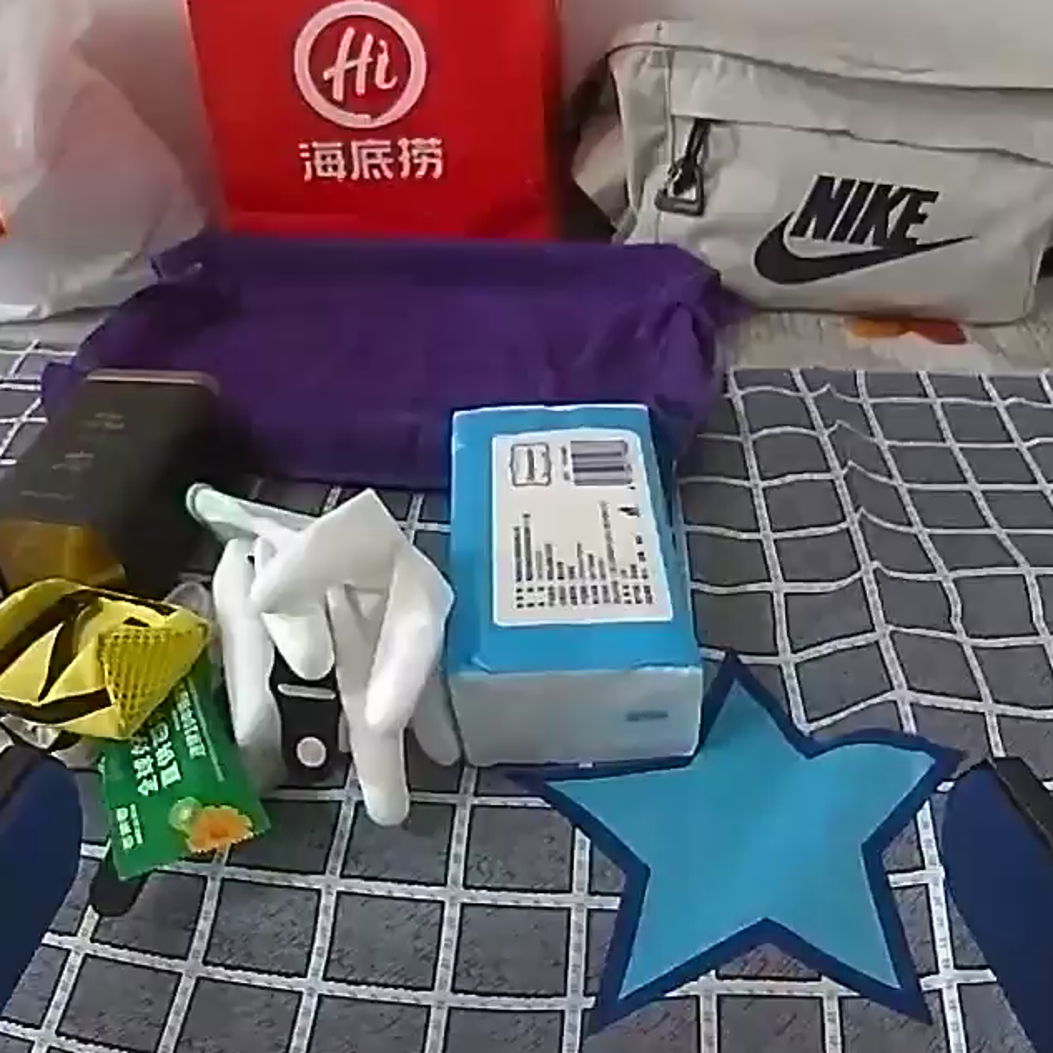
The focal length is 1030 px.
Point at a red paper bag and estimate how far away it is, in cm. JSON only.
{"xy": [375, 20], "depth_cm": 58.7}
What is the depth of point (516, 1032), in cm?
29.0
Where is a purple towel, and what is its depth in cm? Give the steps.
Pixel: (338, 350)
Opposite edges: (78, 353), (716, 372)
Span in the image = sqrt((716 - 78)^2 + (372 - 353)^2) = 638 px
Real span ≈ 36.1 cm
Distance from the camera = focal length * real span / span in the image = 1030 * 36.1 / 638 = 58.3 cm
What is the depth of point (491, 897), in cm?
33.0
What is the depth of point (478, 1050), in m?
0.284
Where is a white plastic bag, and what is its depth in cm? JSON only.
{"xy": [14, 192], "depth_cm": 58.2}
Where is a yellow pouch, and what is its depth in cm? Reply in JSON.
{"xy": [70, 657], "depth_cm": 36.6}
